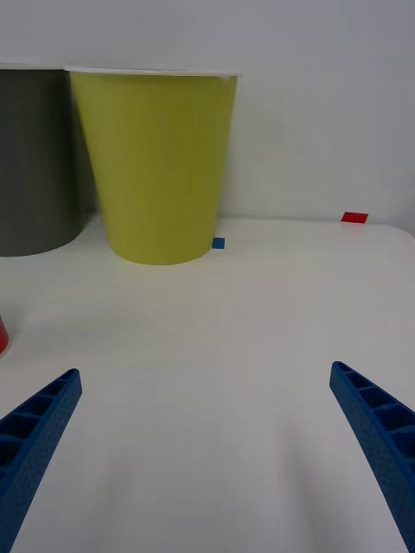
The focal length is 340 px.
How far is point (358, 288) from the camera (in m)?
0.43
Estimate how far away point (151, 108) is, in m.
0.34
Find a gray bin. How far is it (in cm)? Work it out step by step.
Pixel: (39, 194)
Edge pixels: (41, 70), (41, 251)
Span in pixels = 251 − 70 = 181 px
Real span ≈ 22.5 cm
Distance from the camera = focal length × real span / span in pixels = 340 × 22.5 / 181 = 42.3 cm
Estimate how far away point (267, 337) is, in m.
0.35
